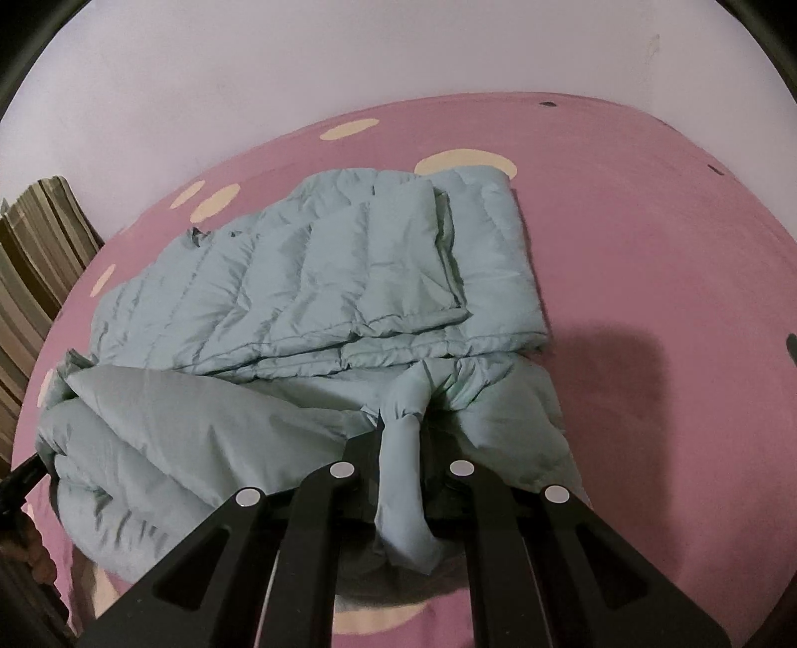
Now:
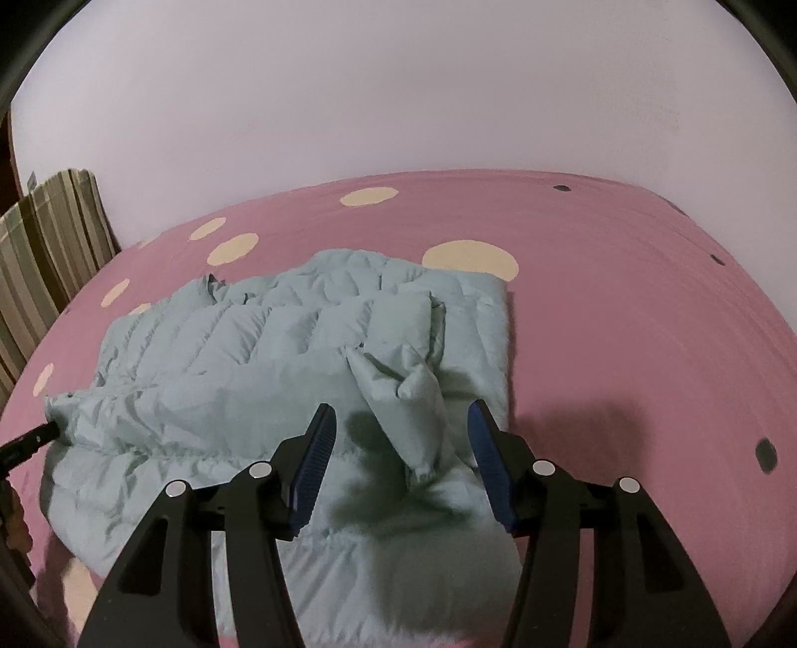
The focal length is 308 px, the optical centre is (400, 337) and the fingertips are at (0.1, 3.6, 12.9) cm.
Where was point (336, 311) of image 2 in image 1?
[331, 218]
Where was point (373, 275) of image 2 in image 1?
[365, 187]
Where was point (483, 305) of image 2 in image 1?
[489, 192]
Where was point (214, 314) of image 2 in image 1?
[200, 253]
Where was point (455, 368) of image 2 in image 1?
[468, 250]
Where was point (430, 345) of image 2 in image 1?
[438, 226]
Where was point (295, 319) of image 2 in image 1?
[287, 236]
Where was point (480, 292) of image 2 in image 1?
[483, 181]
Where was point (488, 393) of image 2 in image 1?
[511, 270]
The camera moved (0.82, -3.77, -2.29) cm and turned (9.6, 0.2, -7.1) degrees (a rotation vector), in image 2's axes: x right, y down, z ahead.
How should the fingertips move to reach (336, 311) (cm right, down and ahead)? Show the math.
Same point in image 1: (331, 218)
Lens distortion: too large to triangulate
Depth ≈ 26.6 cm
Right of the camera = (x − centre x) × depth / focal length = (336 − 400) × 26.6 / 308 = -5.5 cm
Down from the camera = (y − centre y) × depth / focal length = (311 − 337) × 26.6 / 308 = -2.2 cm
Offset = (right, down, depth) − fingertips = (-5.5, -2.2, 26.6) − (0.1, 3.6, 12.9) = (-5.6, -5.8, 13.7) cm
Between the fingers? no
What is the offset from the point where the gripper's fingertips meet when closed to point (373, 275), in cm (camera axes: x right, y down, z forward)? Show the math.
Same point in image 1: (365, 187)
Lens distortion: too large to triangulate
Depth ≈ 31.0 cm
Right of the camera = (x − centre x) × depth / focal length = (373 − 400) × 31.0 / 308 = -2.7 cm
Down from the camera = (y − centre y) × depth / focal length = (275 − 337) × 31.0 / 308 = -6.2 cm
Offset = (right, down, depth) − fingertips = (-2.7, -6.2, 31.0) − (0.1, 3.6, 12.9) = (-2.8, -9.8, 18.1) cm
Between the fingers? no
